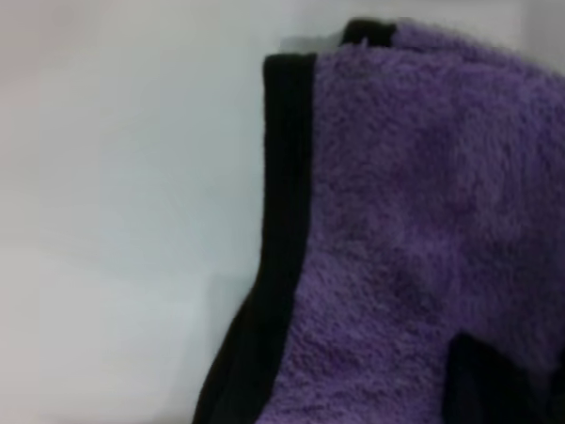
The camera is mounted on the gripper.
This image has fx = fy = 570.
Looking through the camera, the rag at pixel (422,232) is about 4.7 inches away.
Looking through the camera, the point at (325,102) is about 4.4 inches away.
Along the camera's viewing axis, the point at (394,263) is 4.7 inches out.
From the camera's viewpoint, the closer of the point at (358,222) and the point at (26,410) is the point at (358,222).
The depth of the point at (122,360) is 5.7 inches.
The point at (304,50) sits 4.5 inches from the camera.
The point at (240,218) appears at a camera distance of 5.0 inches.
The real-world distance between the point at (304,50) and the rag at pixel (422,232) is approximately 1.7 inches.
